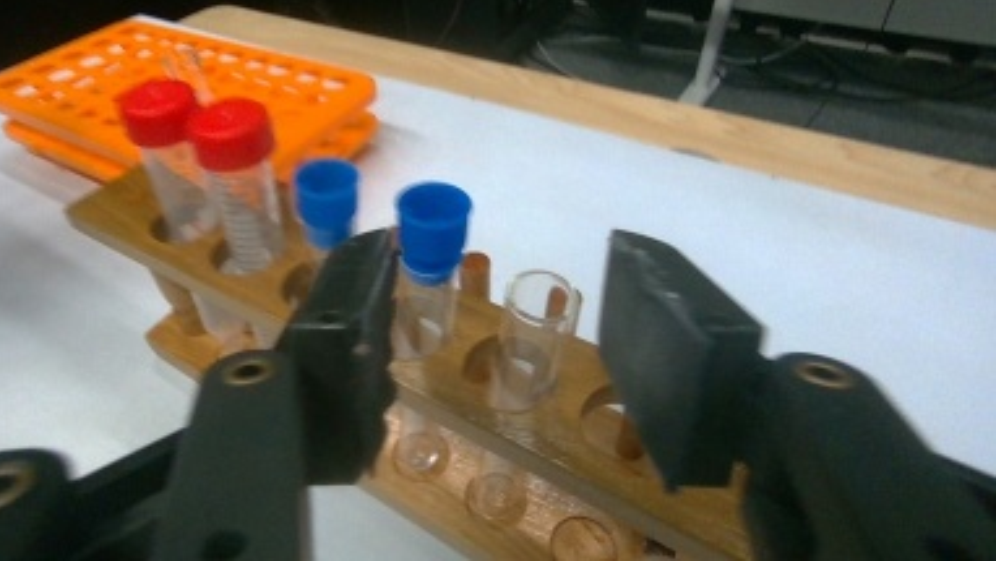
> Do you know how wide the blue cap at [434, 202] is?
The blue cap at [434, 202]: about 1.4 cm.
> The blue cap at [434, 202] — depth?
12.5 cm from the camera.
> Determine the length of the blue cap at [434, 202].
Estimated 2.2 cm.
